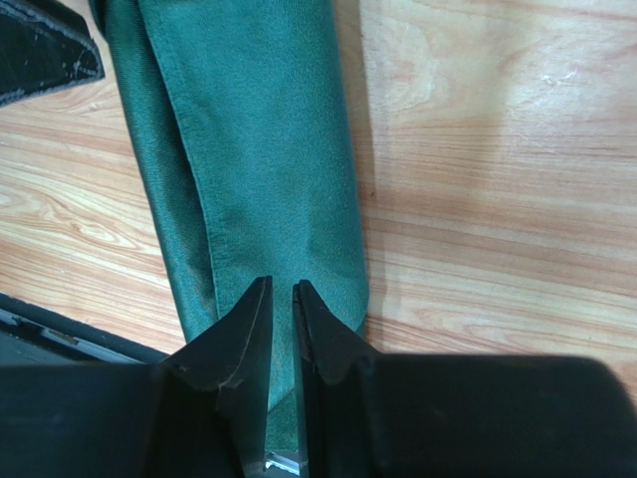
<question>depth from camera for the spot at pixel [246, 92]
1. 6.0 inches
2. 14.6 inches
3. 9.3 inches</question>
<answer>1. 6.0 inches</answer>
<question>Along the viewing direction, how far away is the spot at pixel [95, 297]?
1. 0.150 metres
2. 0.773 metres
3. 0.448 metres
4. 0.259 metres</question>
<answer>4. 0.259 metres</answer>
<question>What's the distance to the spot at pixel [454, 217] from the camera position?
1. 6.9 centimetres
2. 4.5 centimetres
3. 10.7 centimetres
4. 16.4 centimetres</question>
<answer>4. 16.4 centimetres</answer>
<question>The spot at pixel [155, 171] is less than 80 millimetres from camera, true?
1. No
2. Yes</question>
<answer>1. No</answer>
